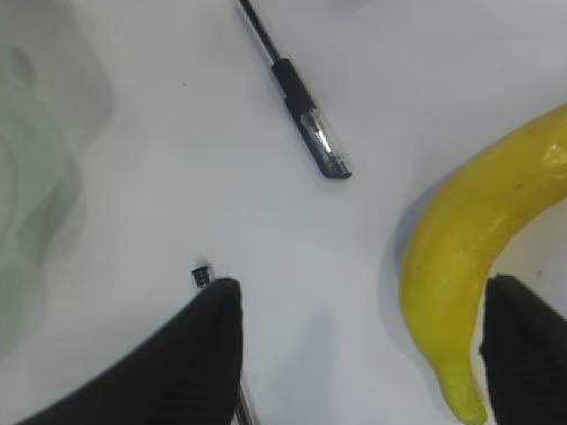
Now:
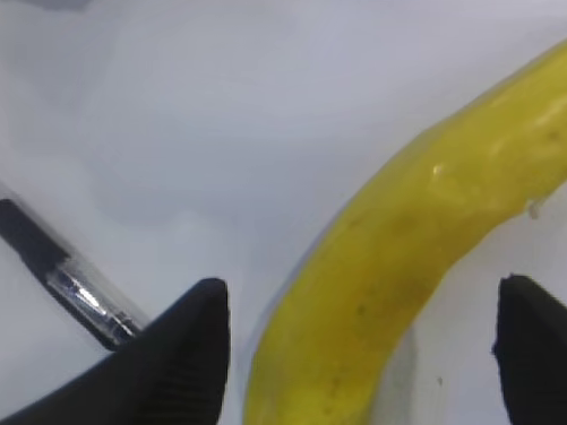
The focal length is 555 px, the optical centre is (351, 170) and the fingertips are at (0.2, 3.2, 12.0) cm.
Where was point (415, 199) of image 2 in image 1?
out of view
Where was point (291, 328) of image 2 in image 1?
[470, 179]
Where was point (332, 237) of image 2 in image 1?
[511, 138]
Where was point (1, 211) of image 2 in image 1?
[282, 65]
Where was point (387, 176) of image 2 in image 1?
[561, 113]
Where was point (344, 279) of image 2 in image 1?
[514, 164]
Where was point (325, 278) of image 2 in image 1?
[501, 159]
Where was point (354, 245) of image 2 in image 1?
[527, 145]
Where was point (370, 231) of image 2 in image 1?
[541, 139]
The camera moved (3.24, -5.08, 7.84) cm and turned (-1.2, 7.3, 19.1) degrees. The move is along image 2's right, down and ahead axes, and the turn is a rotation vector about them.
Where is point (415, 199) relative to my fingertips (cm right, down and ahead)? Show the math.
Same point in image 1: out of view, so can't triangulate
Depth by eye ≈ 14.4 cm
Right of the camera = (x − centre x) × depth / focal length = (415 − 351) × 14.4 / 555 = 1.7 cm
Down from the camera = (y − centre y) × depth / focal length = (199 − 170) × 14.4 / 555 = 0.8 cm
Offset = (right, down, depth) − fingertips = (1.7, 0.8, 14.4) − (0.2, 3.2, 12.0) = (1.5, -2.4, 2.4) cm
If I closed now, would that point be between the fingertips? no
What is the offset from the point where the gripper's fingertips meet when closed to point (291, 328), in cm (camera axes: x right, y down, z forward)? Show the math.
Same point in image 1: (470, 179)
Lens distortion: small
Without the rotation = (470, 179) rotated by (1.2, -7.3, -19.1) degrees = (394, 140)
Parallax in y = 140 − 328 = -188 px
Pixels from centre = 140 − 170 = -30 px
Depth = (focal length × move down − pixels from centre × move ahead) / parallax = (555 × (-5.08) − (-30) × 7.84) / (-188) = (-2819.4 − (-235.2)) / (-188) = -2584.2 / (-188) = 13.7 cm
Right of the camera = (x − centre x) × depth / focal length = (291 − 351) × 13.7 / 555 = -1.5 cm
Down from the camera = (y − centre y) × depth / focal length = (328 − 170) × 13.7 / 555 = 3.9 cm
Offset = (right, down, depth) − fingertips = (-1.5, 3.9, 13.7) − (0.2, 3.2, 12.0) = (-1.7, 0.7, 1.7) cm
If I closed now, would that point be between the fingertips? maybe
